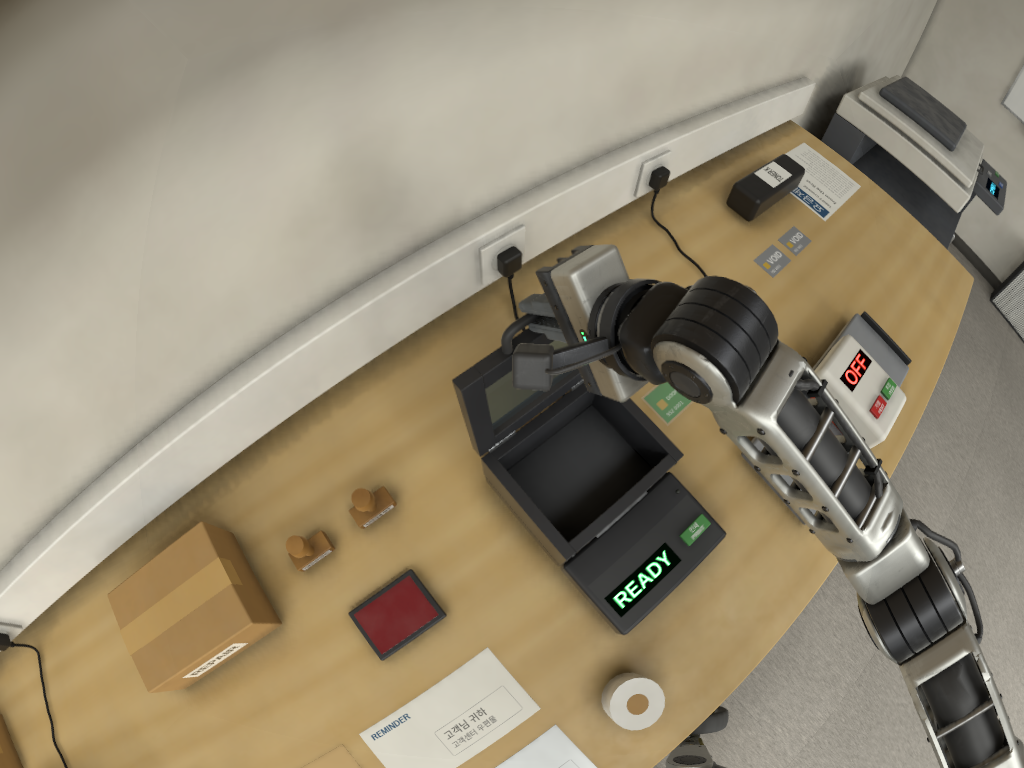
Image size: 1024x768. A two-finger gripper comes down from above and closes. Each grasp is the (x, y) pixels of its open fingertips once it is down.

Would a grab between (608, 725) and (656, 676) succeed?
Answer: Yes

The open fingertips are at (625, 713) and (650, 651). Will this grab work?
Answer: No

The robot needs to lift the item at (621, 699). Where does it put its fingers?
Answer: [[609, 726], [652, 672]]

